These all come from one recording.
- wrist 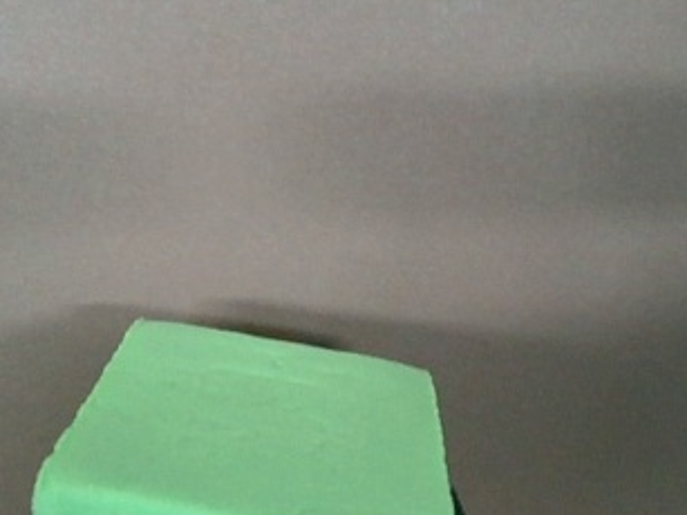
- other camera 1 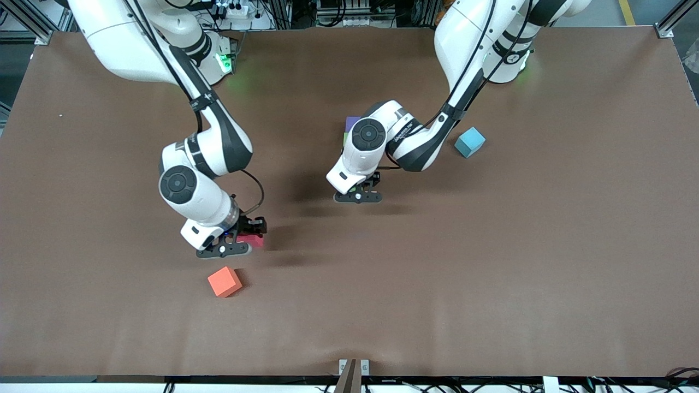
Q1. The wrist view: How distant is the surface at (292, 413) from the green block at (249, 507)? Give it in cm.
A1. 2.6 cm

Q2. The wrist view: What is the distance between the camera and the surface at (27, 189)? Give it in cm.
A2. 18.4 cm

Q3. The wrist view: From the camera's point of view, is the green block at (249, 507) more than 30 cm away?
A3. no

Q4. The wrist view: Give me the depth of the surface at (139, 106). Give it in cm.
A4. 18.3 cm

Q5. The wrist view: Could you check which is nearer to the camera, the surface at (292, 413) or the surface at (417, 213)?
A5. the surface at (292, 413)

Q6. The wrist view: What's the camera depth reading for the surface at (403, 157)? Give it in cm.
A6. 19.3 cm

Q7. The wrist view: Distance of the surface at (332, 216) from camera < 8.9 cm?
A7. no

